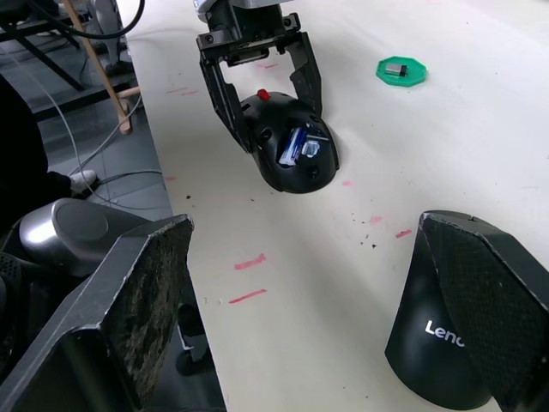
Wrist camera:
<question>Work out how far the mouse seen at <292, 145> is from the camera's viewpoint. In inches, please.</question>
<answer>Approximately 9.4 inches.</answer>
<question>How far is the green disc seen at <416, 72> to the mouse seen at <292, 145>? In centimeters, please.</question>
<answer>Approximately 16.4 centimeters.</answer>
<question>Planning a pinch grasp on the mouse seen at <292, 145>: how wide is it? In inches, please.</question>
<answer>Approximately 2.3 inches.</answer>
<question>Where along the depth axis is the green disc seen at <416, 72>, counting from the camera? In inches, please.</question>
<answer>Approximately 12.2 inches.</answer>
